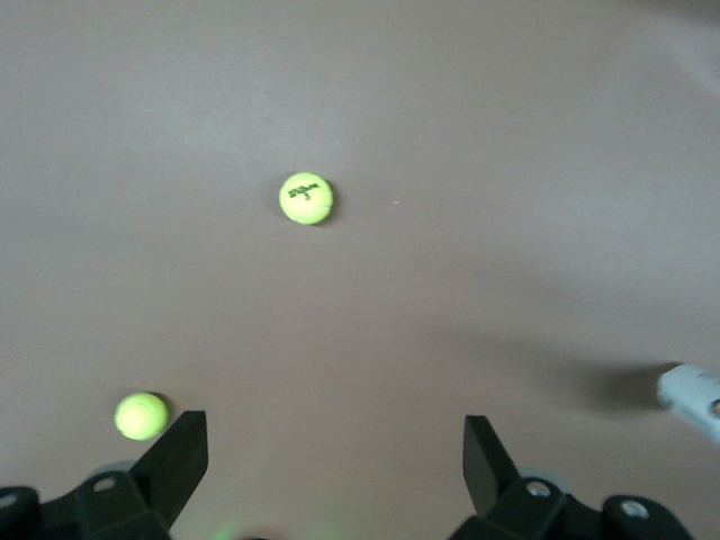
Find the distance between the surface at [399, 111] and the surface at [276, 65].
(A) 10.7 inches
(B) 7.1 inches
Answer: (B) 7.1 inches
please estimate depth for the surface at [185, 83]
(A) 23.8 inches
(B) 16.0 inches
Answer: (A) 23.8 inches
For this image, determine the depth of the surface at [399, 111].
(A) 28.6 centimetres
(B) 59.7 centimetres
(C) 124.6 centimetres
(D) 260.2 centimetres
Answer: (B) 59.7 centimetres
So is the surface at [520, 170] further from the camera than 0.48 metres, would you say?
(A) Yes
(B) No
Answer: (A) Yes
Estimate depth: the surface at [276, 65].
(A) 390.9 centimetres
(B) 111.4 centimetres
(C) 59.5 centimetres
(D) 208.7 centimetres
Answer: (C) 59.5 centimetres
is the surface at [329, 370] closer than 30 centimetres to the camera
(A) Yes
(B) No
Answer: (B) No
